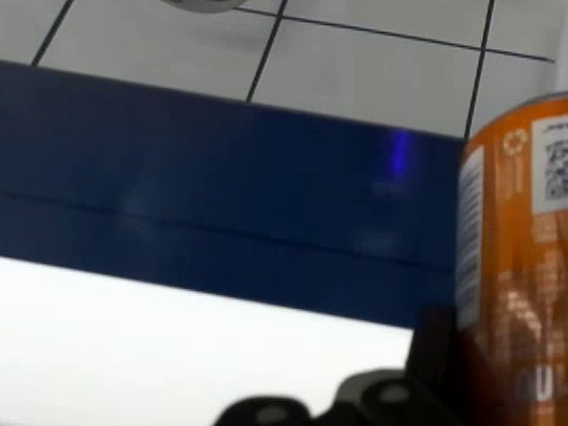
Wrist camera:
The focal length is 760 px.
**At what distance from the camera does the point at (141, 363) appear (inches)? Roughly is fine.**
approximately 12 in

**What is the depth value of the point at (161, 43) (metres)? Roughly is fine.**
approximately 0.77 m

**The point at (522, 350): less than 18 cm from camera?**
yes

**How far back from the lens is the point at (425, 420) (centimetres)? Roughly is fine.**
approximately 11 cm

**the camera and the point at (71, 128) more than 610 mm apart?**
no

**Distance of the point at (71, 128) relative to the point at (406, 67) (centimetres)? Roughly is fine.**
approximately 50 cm

